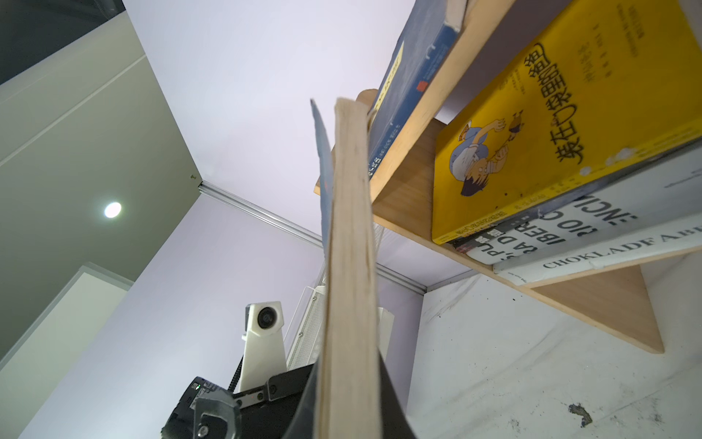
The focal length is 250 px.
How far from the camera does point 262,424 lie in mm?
230

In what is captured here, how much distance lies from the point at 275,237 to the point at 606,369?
0.87 metres

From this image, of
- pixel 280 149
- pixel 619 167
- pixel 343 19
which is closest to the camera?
pixel 619 167

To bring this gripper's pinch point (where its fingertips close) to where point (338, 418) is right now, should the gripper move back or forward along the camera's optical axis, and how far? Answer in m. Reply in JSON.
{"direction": "back", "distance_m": 0.038}

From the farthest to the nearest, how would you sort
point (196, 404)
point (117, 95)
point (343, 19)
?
point (117, 95) > point (343, 19) > point (196, 404)

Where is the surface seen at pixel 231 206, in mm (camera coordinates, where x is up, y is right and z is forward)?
(25, -435, 933)

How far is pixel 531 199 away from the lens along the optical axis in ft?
0.58

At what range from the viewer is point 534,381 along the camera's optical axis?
1.457 feet

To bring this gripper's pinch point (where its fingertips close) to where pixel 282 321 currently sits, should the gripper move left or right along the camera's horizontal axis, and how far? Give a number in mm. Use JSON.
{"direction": "left", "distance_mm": 73}

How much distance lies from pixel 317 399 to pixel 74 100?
6.900ft

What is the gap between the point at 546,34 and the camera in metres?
0.20

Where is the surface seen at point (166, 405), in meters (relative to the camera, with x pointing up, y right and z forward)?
(-0.490, -0.491, 0.670)

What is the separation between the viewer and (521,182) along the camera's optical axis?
0.608ft

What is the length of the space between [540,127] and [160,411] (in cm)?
97.9

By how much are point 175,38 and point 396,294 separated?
3.090 feet

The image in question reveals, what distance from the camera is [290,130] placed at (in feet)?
1.82

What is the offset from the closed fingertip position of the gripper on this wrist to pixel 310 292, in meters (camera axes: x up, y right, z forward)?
(-0.213, -0.126, 0.783)

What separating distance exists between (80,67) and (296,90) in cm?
171.2

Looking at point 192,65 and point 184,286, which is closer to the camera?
point 192,65

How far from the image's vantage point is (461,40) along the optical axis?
0.414 feet

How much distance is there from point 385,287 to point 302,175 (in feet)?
1.79

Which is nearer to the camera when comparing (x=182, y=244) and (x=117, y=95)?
(x=182, y=244)

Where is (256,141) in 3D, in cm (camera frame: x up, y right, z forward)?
(17.0, -23.0, 62.8)

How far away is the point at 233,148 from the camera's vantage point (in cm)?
68.3

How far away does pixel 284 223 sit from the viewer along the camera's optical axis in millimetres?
940

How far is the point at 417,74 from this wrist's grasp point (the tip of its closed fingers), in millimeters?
144
